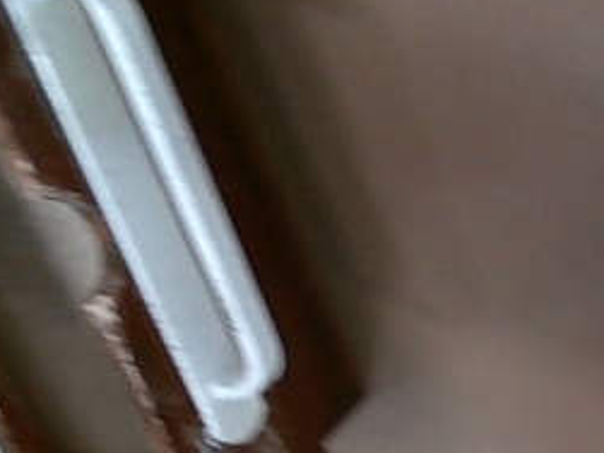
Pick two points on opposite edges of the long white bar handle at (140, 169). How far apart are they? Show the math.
Real span ≈ 4.1 cm
Edge pixels: (93, 192), (195, 144)
Apparent span = √((195 − 93)² + (192 − 144)²) = 113 px
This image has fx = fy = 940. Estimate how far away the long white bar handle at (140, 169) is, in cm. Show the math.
Distance from the camera = focal length × real span / apparent span = 940 × 4.1 / 113 = 34.1 cm
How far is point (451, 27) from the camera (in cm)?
42.4
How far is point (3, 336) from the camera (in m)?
0.391
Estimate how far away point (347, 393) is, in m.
0.561
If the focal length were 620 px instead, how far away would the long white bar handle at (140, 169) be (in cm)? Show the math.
Distance from the camera = focal length × real span / apparent span = 620 × 4.1 / 113 = 22.5 cm
